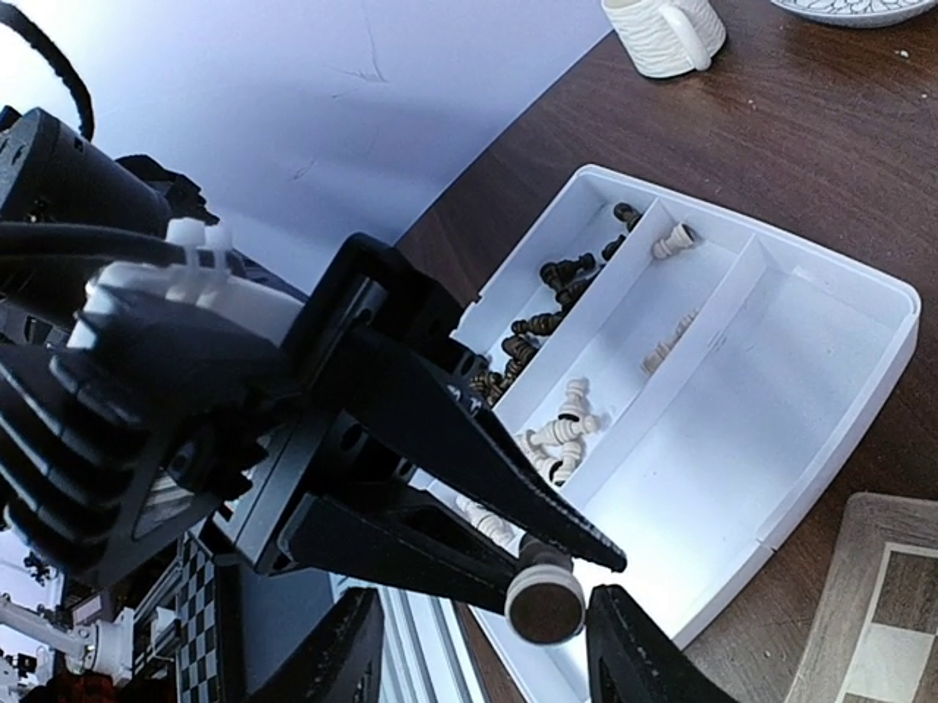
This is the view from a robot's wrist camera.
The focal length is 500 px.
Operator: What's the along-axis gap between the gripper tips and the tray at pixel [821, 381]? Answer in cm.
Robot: 12.6
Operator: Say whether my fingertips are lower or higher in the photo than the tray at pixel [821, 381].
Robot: lower
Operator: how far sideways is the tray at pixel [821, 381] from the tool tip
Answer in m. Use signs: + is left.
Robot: -0.175
